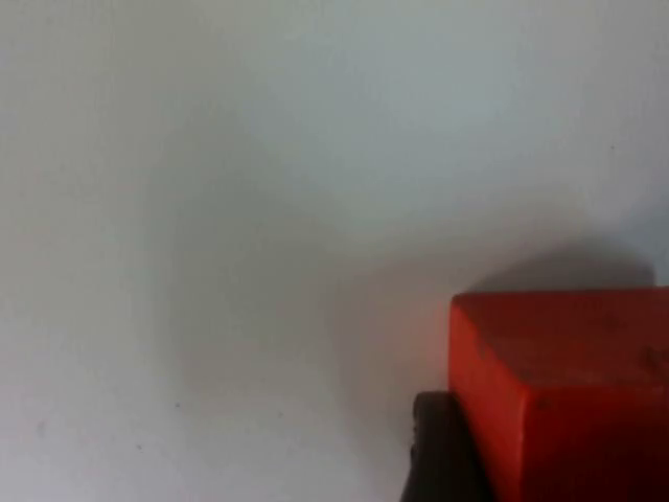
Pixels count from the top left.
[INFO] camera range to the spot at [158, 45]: 10.5 cm.
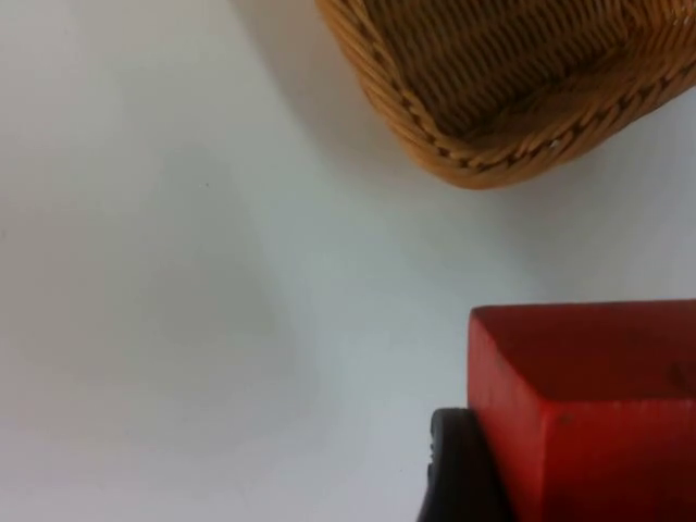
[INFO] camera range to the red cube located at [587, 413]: 7.6 cm.
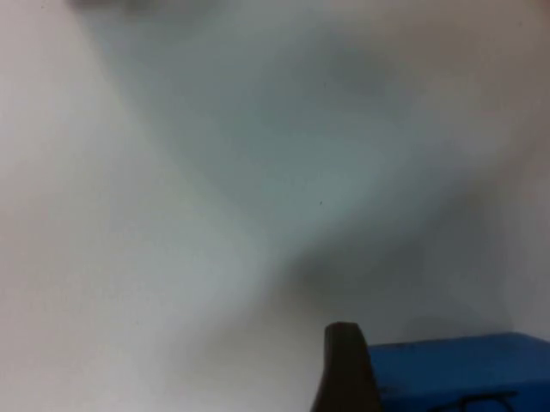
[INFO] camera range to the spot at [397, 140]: 14.9 cm.
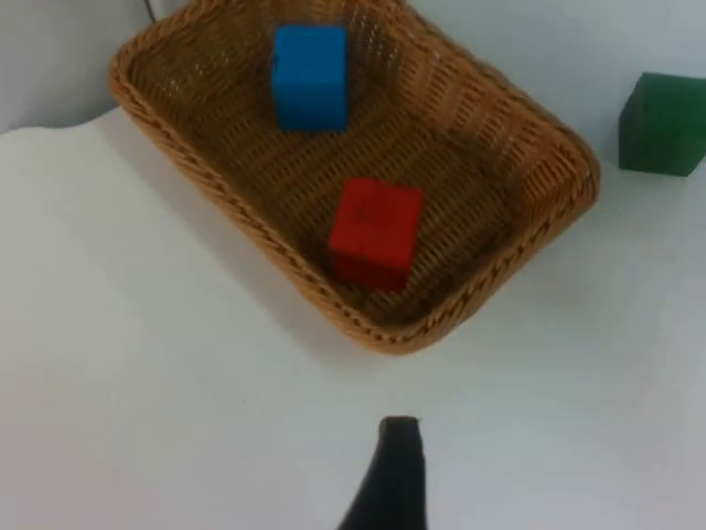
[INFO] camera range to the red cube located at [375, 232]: 39.9 cm.
